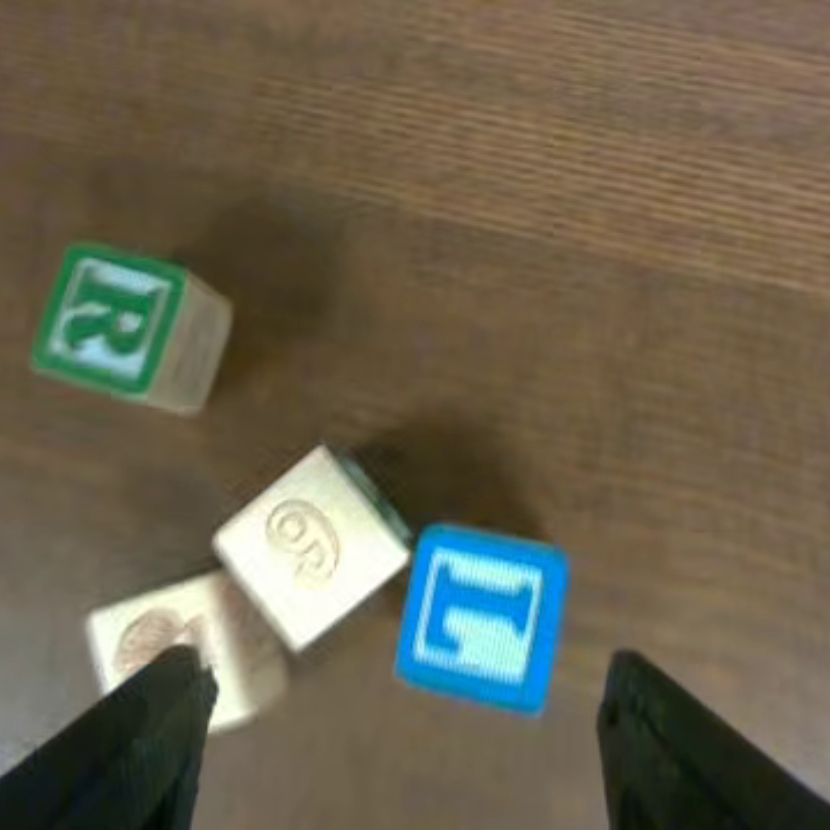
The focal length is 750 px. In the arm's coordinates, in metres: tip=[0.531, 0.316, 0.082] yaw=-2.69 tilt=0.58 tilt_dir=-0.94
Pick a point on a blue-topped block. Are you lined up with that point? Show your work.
Blue-topped block: pixel (489, 579)
Going straight down, the gripper lands at: (431, 627)
Gap right in the picture ≈ 0.012 m
Gap up in the picture ≈ 0.010 m
Picture right, in the arm's axes = (cos(yaw), sin(yaw)) = (cos(-2.69), sin(-2.69)) = (-0.900, -0.436)
Picture up, in the arm's axes = (-sin(yaw), cos(yaw)) = (0.436, -0.900)
Move = gap right * picture right + gap up * picture up = 0.012 * (-0.900, -0.436) + 0.010 * (0.436, -0.900) = (-0.006, -0.014) m
Goal = tip + move = (0.531, 0.316) + (-0.006, -0.014) = (0.525, 0.302) m
Distance to move = sqrt((-0.006)^2 + (-0.014)^2) = 0.015 m
Lined up (within 0.02 m)? 0.015 < 0.02, so yes
